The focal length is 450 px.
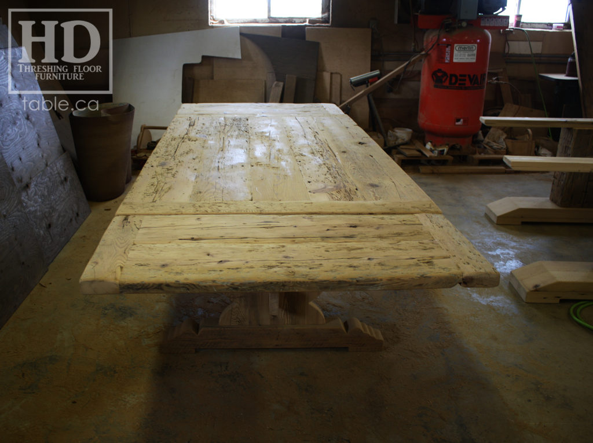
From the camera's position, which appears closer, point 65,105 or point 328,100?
point 65,105

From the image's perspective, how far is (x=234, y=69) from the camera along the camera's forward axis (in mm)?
4805

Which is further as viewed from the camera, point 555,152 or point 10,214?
point 555,152

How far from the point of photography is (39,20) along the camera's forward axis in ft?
15.2

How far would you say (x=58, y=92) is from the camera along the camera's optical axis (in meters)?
4.15

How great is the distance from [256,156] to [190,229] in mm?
766

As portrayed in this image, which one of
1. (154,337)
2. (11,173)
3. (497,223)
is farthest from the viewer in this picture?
(497,223)

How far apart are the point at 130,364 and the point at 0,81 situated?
1.87 metres

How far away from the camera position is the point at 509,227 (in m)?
3.18

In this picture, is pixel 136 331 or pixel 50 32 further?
pixel 50 32

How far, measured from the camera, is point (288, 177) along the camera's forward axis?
1764 mm

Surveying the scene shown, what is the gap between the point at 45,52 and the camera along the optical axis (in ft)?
15.2

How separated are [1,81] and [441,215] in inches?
101

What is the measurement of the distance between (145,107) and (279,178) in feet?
11.3

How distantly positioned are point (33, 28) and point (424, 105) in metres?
4.02

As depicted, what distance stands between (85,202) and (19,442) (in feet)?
6.82

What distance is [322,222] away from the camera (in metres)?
1.39

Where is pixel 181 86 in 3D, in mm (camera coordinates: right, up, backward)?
(-1198, 1407, -4734)

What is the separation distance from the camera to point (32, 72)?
3027mm

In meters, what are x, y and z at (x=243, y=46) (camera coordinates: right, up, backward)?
(-0.55, 1.83, -4.75)

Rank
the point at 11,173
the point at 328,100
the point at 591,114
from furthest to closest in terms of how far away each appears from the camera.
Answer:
the point at 328,100 → the point at 591,114 → the point at 11,173

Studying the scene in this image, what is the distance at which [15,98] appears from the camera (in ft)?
8.89

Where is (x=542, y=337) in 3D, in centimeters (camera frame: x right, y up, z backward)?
(112, -53, -206)
